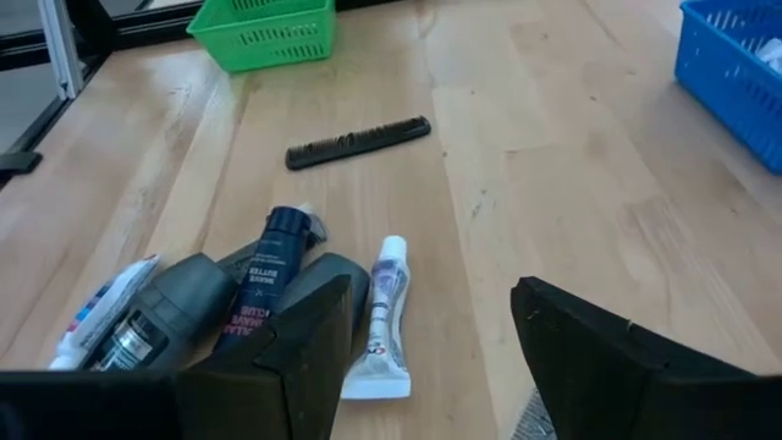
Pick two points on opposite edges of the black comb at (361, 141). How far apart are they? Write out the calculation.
Actual span ≈ 12.6 cm
Opposite edges: (286, 160), (430, 124)
Span in the image = √((430 − 286)² + (160 − 124)²) = 148 px
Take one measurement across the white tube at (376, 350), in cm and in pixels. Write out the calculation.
Actual span ≈ 7.5 cm
Opposite edges: (376, 262), (376, 399)
Span in the image = 399 − 262 = 137 px
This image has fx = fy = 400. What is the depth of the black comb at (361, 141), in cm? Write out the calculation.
Depth = focal length × actual span ÷ span in the image = 400 × 12.6 ÷ 148 = 34.1 cm
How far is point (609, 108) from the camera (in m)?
0.323
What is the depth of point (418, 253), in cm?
26.2
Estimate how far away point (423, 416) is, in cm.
20.1
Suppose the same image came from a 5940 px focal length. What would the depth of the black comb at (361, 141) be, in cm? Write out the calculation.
Depth = focal length × actual span ÷ span in the image = 5940 × 12.6 ÷ 148 = 505.7 cm
